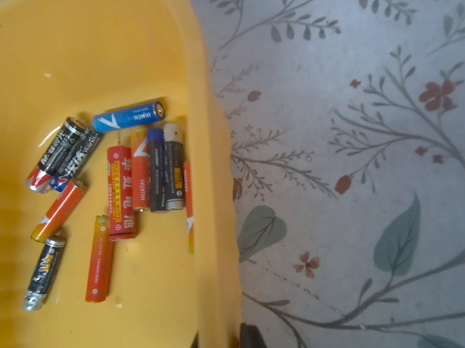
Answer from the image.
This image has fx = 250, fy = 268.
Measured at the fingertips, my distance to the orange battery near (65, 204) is 12 cm.
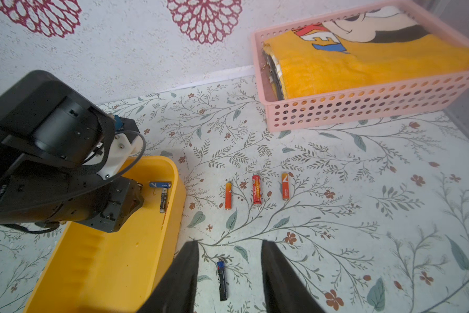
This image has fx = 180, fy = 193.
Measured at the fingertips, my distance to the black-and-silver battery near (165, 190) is 27 cm.
